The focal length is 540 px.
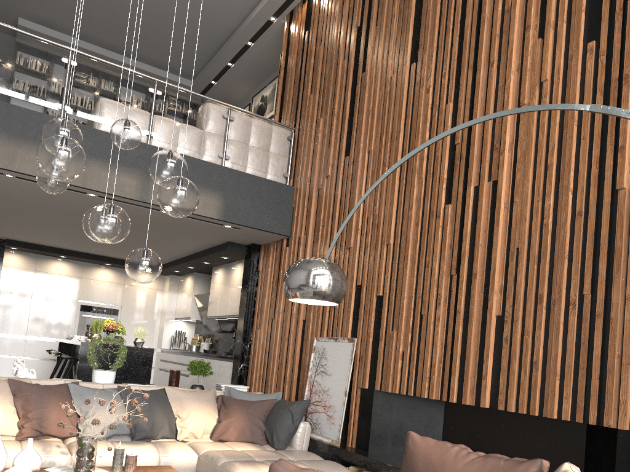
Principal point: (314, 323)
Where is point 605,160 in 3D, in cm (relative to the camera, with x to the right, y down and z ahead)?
(171, -96, 317)

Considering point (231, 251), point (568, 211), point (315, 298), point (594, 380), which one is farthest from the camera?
point (231, 251)

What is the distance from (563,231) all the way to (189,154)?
13.4 feet

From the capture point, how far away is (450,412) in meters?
4.54

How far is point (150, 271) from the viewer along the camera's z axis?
3.53m

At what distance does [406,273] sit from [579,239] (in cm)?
152

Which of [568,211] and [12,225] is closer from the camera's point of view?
[568,211]

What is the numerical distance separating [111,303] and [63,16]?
460 cm

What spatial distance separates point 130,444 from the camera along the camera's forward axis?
4.32 m

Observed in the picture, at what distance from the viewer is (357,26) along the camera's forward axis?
224 inches

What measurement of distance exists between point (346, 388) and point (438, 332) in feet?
3.92

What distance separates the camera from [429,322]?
4.20 metres

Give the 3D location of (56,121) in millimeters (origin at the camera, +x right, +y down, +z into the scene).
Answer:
(-1444, -1126, 3006)

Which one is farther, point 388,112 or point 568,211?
point 388,112

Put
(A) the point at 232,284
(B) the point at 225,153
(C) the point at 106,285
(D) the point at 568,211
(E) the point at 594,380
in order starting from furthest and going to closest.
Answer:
1. (C) the point at 106,285
2. (A) the point at 232,284
3. (B) the point at 225,153
4. (D) the point at 568,211
5. (E) the point at 594,380

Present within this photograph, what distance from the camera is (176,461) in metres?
4.35

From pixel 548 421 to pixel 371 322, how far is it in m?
1.70

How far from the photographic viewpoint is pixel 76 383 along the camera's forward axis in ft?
15.5

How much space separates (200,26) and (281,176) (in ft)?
10.9

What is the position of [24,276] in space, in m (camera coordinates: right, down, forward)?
(-4.91, -0.80, 9.11)

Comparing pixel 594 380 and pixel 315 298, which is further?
pixel 594 380

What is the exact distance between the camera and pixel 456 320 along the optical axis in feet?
13.0

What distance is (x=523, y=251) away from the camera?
11.6 ft
